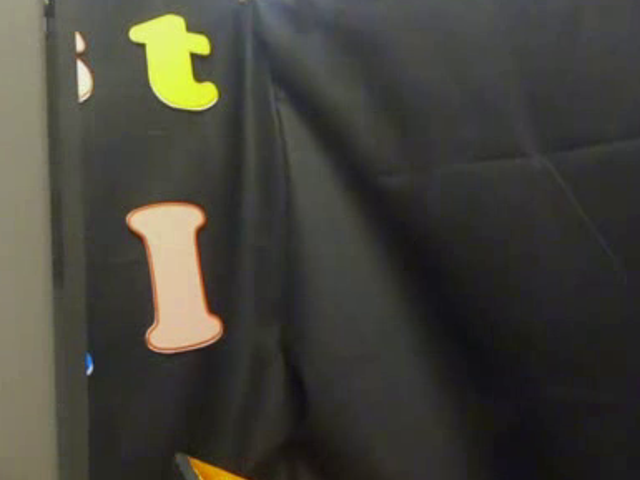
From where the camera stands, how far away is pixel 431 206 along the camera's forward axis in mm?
933

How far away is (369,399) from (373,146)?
525 millimetres

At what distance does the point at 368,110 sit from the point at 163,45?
46.3 centimetres

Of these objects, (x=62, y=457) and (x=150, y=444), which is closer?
(x=62, y=457)

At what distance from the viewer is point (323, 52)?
1086 millimetres

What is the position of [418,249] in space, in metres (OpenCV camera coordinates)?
(0.181, 0.019, 0.949)

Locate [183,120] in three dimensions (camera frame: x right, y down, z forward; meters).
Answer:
(-0.267, -0.279, 1.039)

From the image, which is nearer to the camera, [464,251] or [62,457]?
[62,457]

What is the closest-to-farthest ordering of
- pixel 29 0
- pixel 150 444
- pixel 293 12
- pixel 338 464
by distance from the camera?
pixel 29 0 < pixel 150 444 < pixel 338 464 < pixel 293 12

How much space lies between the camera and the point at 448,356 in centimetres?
89.5

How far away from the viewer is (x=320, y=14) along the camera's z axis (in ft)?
3.558

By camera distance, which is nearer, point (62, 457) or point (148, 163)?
point (62, 457)

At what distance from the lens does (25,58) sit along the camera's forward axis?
0.280 metres

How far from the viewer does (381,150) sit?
1000 millimetres

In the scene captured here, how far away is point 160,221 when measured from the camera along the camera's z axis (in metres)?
0.946

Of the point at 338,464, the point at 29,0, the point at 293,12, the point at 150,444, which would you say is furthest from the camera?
the point at 293,12

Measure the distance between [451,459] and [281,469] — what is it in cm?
41.0

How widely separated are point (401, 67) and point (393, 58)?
2.7 cm

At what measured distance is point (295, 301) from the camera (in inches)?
44.21

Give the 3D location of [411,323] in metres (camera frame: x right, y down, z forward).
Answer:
(0.175, 0.160, 0.950)

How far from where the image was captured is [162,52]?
1042 mm

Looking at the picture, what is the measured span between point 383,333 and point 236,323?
30.1 cm

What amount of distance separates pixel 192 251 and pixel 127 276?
15.5 centimetres
